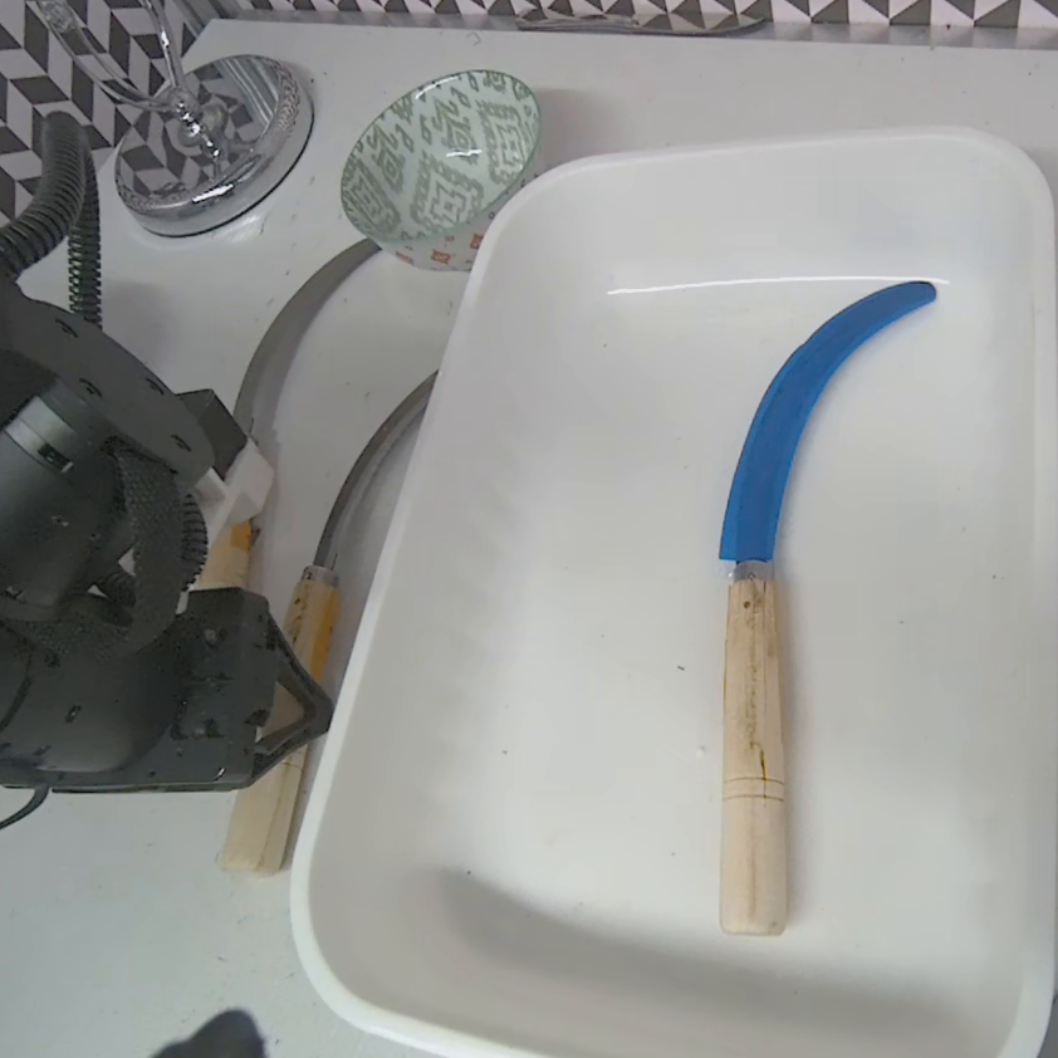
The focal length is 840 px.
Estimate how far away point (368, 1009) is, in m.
0.26
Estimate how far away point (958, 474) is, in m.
0.36
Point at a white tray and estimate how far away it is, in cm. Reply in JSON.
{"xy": [504, 890], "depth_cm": 33.4}
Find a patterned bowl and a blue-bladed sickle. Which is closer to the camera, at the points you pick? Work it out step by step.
Patterned bowl: pixel (445, 151), depth ~ 50.3 cm
Blue-bladed sickle: pixel (755, 890), depth ~ 30.0 cm
Compare the depths: 30.0 < 50.3
Closer: blue-bladed sickle
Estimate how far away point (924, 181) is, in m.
0.37
